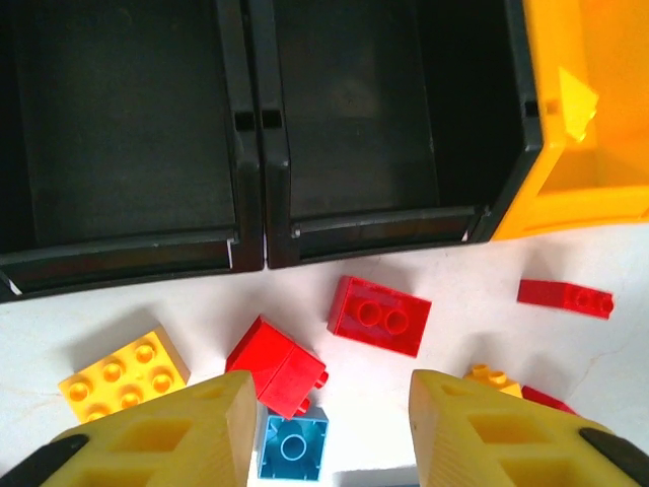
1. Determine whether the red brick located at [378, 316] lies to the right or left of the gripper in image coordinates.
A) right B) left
A
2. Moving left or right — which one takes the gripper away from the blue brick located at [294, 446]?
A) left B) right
B
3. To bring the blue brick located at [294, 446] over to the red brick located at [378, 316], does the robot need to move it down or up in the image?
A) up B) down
A
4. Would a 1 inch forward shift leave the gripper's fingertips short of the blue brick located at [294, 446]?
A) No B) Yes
B
